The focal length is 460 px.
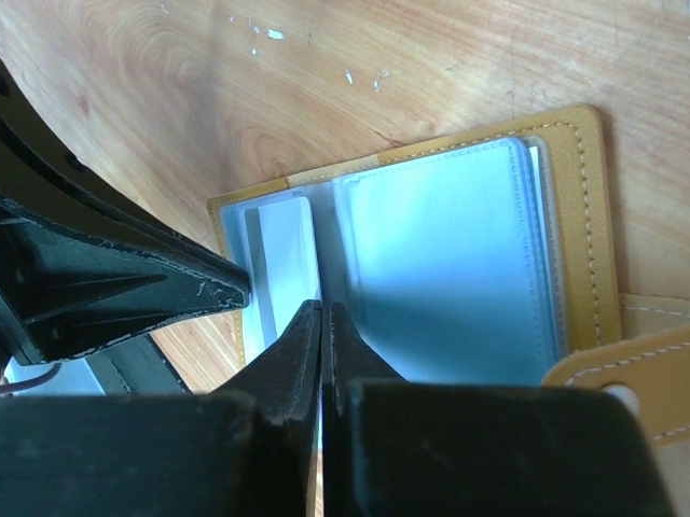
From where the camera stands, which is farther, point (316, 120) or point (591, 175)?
point (316, 120)

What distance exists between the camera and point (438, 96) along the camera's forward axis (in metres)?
0.124

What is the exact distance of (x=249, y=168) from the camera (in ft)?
0.612

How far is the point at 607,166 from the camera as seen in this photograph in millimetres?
102

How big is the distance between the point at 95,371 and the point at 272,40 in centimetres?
34.3

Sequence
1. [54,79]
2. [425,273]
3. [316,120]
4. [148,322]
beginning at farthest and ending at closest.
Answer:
[54,79]
[148,322]
[316,120]
[425,273]

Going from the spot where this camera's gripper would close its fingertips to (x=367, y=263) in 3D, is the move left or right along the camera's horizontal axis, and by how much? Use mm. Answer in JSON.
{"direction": "right", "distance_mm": 21}

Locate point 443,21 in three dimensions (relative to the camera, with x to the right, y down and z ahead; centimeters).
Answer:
(2.5, -6.1, 11.8)

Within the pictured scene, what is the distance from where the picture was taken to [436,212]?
0.128m

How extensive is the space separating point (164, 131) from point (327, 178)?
0.117 m

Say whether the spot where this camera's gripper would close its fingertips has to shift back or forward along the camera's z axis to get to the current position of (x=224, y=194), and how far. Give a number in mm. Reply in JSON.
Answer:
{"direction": "forward", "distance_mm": 54}

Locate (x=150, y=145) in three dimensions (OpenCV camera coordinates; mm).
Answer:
(-104, -60, 241)

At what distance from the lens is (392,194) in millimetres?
136

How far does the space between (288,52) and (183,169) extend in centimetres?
9.3

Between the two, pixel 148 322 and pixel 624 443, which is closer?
pixel 624 443

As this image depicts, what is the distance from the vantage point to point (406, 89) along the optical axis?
13.0 centimetres

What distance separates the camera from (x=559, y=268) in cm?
11.1

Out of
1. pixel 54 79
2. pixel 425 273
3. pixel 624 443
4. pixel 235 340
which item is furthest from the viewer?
pixel 54 79

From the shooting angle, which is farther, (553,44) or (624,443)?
(553,44)

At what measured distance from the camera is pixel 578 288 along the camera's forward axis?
110 millimetres

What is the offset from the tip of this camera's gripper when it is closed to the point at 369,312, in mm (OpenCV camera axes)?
(22, 1, 3)

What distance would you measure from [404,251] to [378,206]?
1.6 cm

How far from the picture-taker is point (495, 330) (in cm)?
12.3

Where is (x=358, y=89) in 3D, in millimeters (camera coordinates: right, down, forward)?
(4, -52, 141)

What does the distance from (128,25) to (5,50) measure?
25.1cm

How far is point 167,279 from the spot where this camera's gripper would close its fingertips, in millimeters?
57

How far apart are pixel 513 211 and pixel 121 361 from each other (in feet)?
1.066
